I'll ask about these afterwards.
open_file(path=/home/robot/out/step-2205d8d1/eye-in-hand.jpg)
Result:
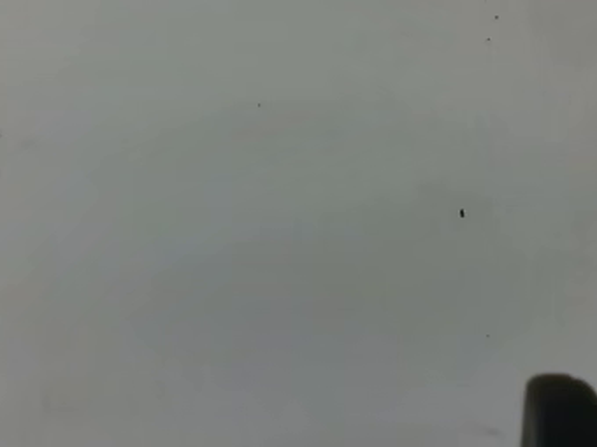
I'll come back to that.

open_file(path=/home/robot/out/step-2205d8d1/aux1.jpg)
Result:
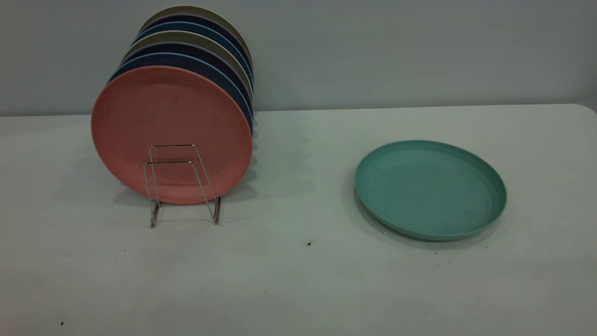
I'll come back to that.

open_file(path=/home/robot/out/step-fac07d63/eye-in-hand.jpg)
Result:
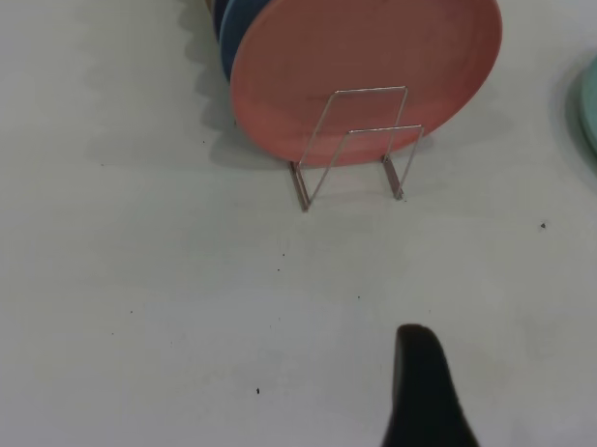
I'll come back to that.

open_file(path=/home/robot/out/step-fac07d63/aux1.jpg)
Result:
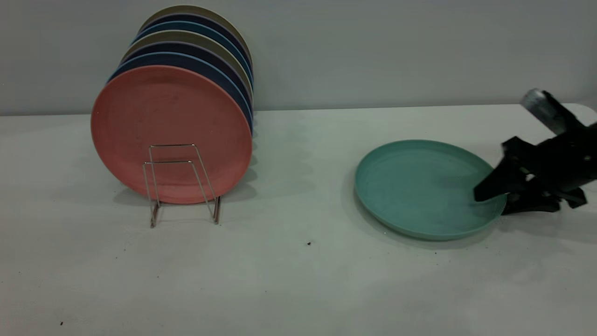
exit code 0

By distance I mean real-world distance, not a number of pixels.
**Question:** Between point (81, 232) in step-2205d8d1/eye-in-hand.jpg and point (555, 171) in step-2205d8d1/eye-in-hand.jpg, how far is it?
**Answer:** around 0.209 m

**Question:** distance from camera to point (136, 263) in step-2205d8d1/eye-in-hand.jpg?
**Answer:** around 0.467 m

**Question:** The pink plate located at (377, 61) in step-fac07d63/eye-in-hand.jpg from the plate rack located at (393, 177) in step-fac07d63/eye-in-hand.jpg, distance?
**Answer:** around 0.112 m

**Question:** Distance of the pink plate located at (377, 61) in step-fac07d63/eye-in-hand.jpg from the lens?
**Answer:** around 0.433 m

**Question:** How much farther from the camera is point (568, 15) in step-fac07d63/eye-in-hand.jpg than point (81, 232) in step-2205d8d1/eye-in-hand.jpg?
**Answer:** 0.161 m

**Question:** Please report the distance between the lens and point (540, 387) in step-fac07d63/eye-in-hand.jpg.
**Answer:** around 0.446 m

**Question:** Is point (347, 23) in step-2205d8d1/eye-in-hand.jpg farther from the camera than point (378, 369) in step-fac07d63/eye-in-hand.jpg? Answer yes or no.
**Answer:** yes

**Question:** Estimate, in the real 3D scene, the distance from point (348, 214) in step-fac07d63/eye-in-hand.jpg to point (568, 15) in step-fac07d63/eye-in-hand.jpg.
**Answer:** around 0.358 m

